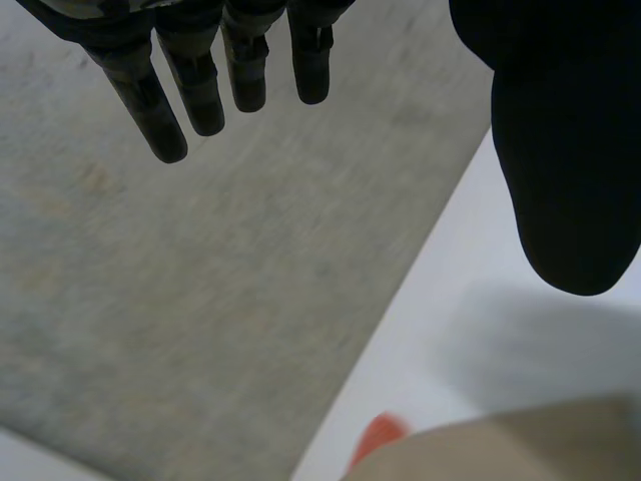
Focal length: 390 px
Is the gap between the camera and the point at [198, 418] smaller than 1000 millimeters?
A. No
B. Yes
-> B
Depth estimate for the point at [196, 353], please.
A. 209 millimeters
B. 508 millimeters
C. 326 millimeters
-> B
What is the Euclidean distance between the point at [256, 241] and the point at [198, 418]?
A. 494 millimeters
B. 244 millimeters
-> B
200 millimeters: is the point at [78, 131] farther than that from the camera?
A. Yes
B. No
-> A
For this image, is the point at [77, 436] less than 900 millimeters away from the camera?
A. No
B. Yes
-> B
